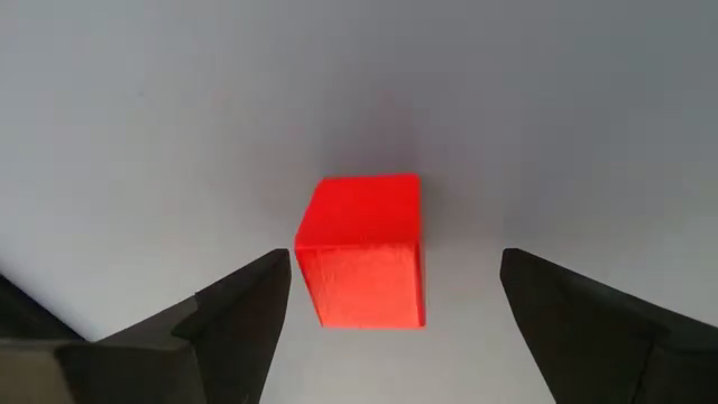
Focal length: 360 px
Q: From the camera, how far is the red cube near (x=362, y=250), in centimeters? Round it. Leave out the unit.
A: 8
Q: What's the depth of the spot at (x=662, y=166) in this frame, in centimeters? Round it. Leave out the unit.
A: 9
Q: Estimate the camera's range to the spot at (x=473, y=235). (in centimeters) Round it. Leave out the unit.
A: 11
Q: Between the spot at (x=383, y=134) and the spot at (x=683, y=351), which is further from where the shot was taken?
A: spot at (x=383, y=134)
Q: distance the spot at (x=297, y=338) and the red cube near (x=362, y=250)
(in centimeters) Round it. Leave out the unit.
A: 10
Q: Q: distance between the spot at (x=683, y=351) and the spot at (x=473, y=235), in centimeters? Round it. Leave out the unit.
A: 6
Q: the depth at the spot at (x=475, y=200), in centimeters? Round it. Leave out the unit.
A: 11
